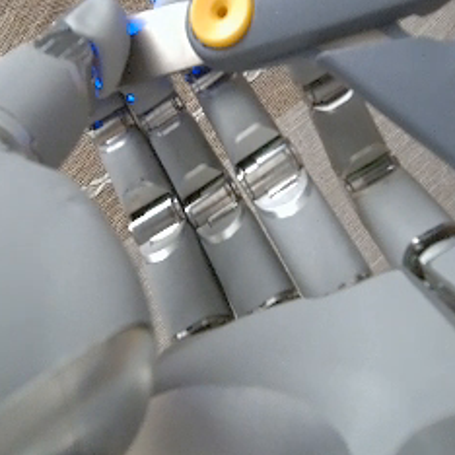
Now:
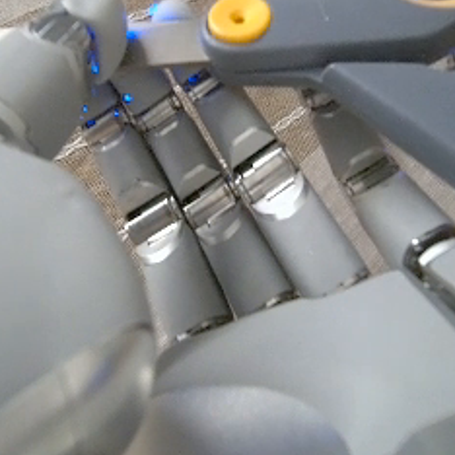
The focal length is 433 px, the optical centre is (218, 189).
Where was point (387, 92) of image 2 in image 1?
moved
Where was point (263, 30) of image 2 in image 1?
moved
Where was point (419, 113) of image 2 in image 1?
moved
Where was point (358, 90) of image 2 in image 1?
moved
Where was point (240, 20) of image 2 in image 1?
moved
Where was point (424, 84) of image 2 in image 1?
moved
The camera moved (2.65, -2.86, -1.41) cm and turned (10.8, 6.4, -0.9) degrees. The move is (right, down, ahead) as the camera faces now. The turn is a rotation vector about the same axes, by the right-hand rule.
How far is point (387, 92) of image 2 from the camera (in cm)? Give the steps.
In image 1: it moved, so can't triangulate
Estimated depth ≈ 8.9 cm
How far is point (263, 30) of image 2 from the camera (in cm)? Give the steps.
In image 1: it moved, so can't triangulate
Estimated depth ≈ 10.0 cm
